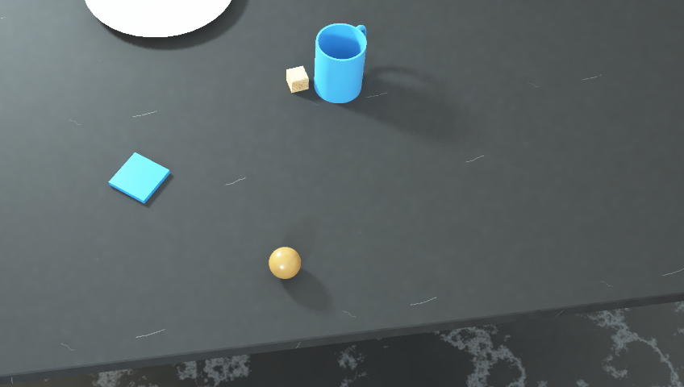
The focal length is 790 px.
Query: The mug at 339,72 closer than 50 centimetres to the lens?
Result: No.
Query: Point 110,131 closer than 200 centimetres to the lens?
Result: Yes.
Query: The block at 297,79 closer than 50 centimetres to the lens?
Result: No.
Query: Point 581,326 closer than 100 centimetres to the lens?
Result: No.
Query: The tile at 139,177 closer than 85 centimetres to the lens?
Result: No.
